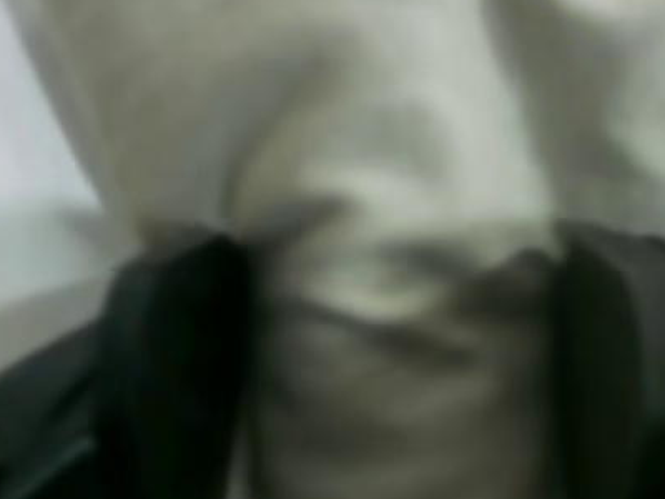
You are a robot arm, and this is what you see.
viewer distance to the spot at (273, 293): 0.106 meters
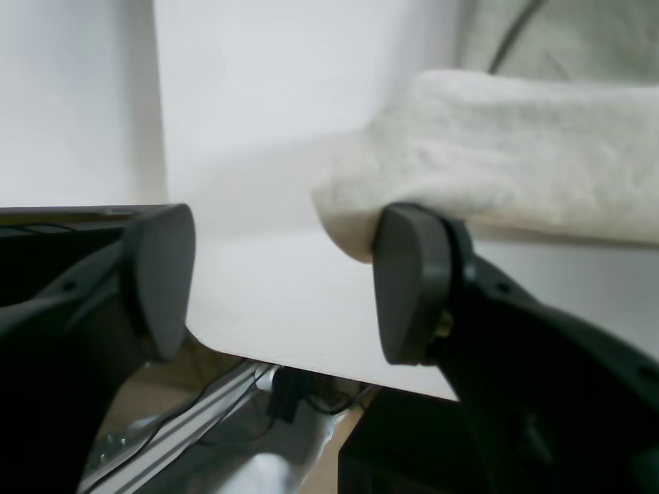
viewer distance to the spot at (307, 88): 0.273 meters
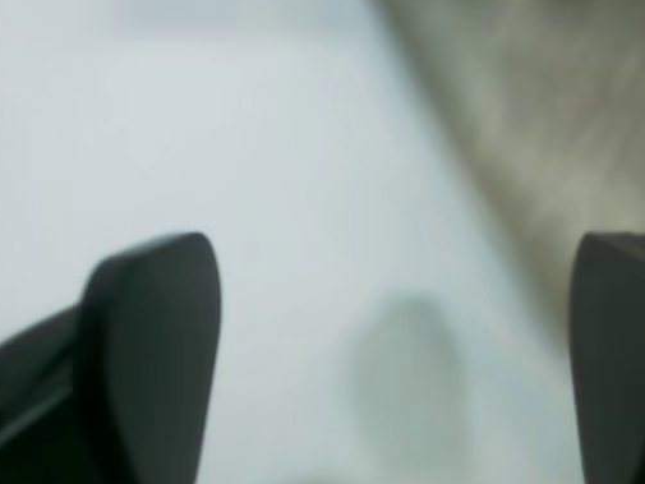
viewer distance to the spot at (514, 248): 0.170 meters
